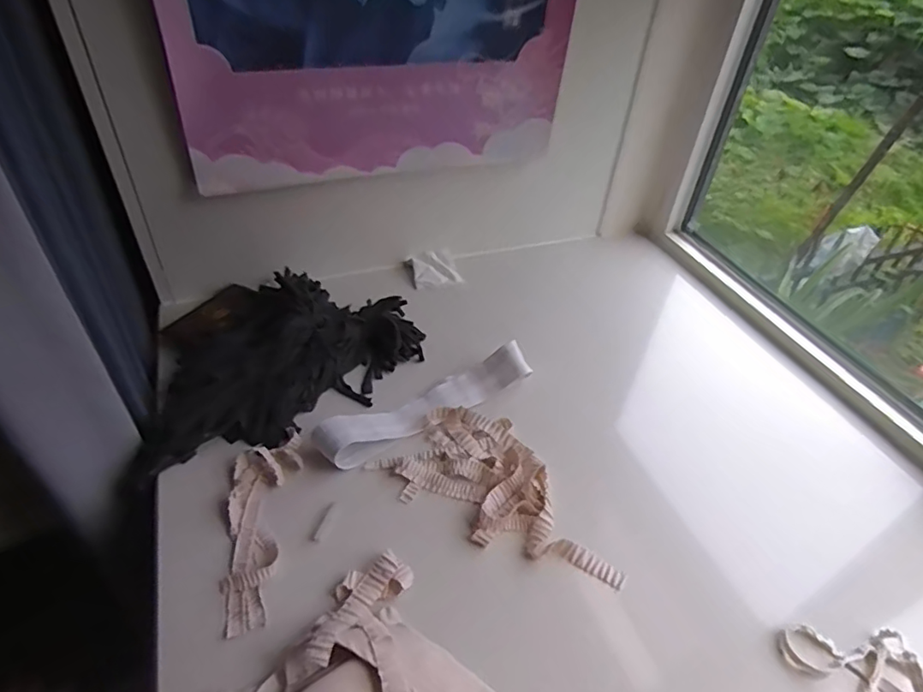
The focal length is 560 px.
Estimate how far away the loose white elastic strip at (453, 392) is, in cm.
69.7
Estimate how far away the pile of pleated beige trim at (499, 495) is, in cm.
62.5
